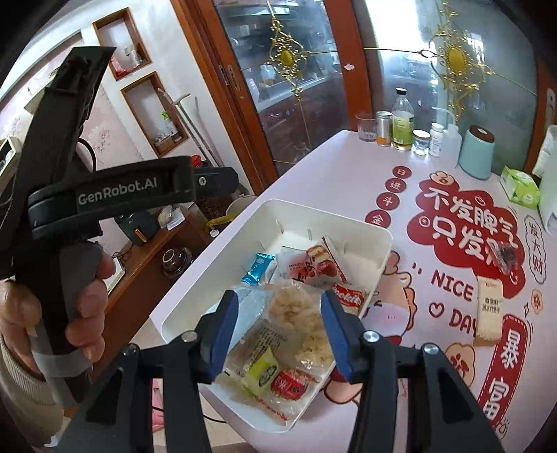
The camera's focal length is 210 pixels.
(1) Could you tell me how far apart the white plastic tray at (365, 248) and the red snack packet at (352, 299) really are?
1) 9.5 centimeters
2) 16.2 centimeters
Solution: 1
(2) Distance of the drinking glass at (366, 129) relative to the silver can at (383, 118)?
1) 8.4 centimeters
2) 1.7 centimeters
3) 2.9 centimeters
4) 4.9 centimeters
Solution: 1
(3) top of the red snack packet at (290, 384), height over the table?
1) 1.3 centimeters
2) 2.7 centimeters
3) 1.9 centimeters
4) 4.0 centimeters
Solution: 4
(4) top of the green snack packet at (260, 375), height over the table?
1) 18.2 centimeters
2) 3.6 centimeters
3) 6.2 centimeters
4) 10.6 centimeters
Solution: 3
